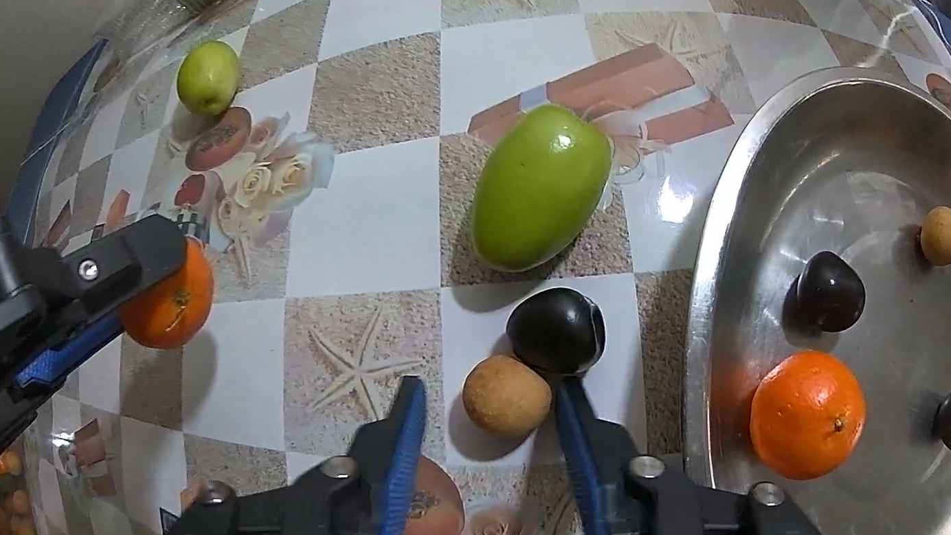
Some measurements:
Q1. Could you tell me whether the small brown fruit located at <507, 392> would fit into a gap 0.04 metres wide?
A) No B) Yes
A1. B) Yes

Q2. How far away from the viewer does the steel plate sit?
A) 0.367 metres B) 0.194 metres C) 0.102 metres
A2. C) 0.102 metres

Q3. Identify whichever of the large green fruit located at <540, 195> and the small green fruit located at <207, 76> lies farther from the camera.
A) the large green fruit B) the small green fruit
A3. B) the small green fruit

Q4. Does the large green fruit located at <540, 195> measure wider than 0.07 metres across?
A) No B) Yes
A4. A) No

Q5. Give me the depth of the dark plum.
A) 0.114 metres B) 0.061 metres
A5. A) 0.114 metres

